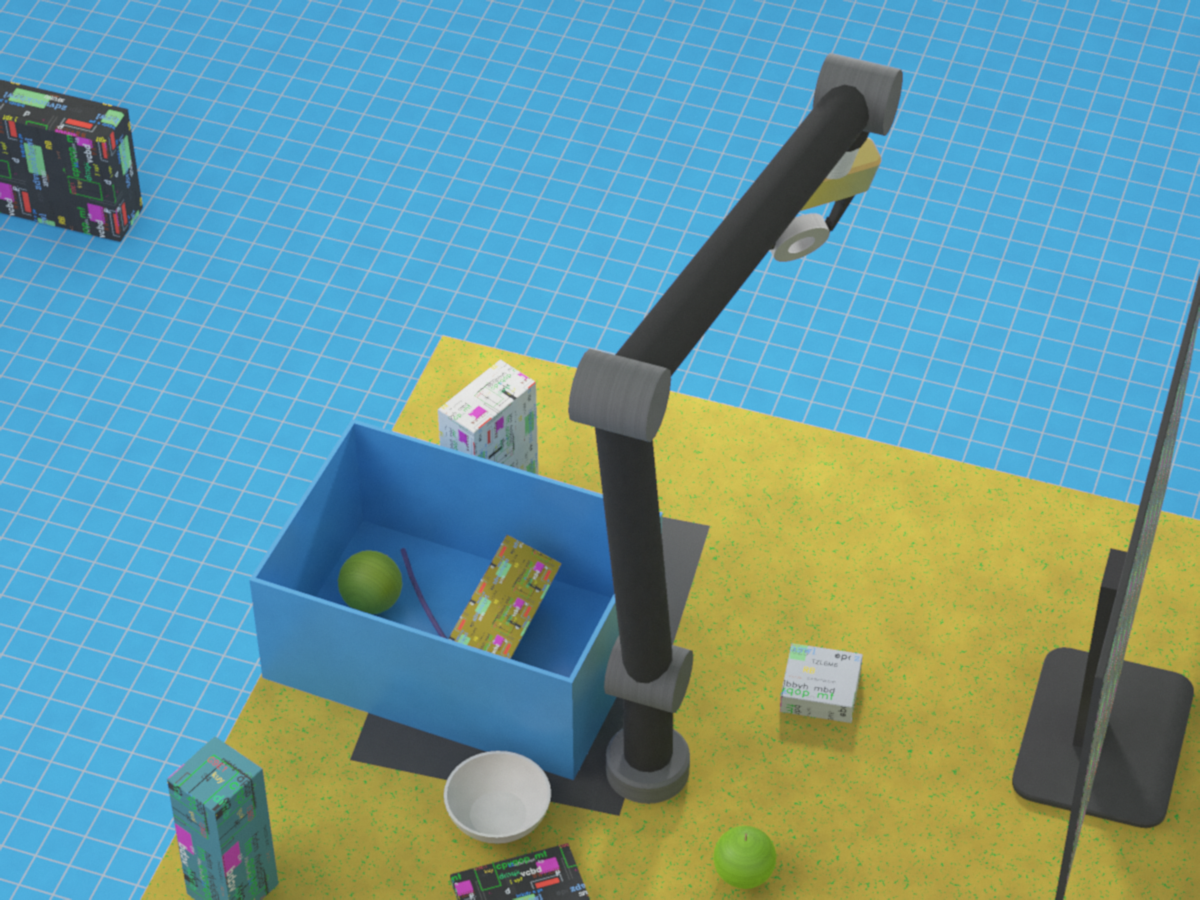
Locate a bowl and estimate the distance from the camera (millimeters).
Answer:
(497, 796), 3376 millimeters

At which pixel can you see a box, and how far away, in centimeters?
(821, 683), 345.0 centimeters

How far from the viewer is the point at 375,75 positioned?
214.04 inches

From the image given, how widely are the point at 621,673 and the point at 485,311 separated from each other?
1.857 m

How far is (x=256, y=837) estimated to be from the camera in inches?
126.50

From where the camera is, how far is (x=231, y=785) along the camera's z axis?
314.0 cm

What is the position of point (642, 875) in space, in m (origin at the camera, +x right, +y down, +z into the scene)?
(0.045, 0.454, 3.309)

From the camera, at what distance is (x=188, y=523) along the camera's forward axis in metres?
4.723

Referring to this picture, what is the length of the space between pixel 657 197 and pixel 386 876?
2.127 metres

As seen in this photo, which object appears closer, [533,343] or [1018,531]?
[1018,531]

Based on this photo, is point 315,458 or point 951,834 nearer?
point 951,834

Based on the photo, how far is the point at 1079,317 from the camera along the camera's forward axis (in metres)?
5.019

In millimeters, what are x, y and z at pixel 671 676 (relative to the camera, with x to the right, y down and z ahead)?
(75, 236, 3234)

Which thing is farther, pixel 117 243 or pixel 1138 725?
pixel 117 243

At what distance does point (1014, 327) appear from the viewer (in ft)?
16.418

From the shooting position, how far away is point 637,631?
3152mm

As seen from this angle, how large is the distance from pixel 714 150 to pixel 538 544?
6.142 feet

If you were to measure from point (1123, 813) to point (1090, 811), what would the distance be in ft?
0.116

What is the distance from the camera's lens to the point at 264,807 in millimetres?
3196
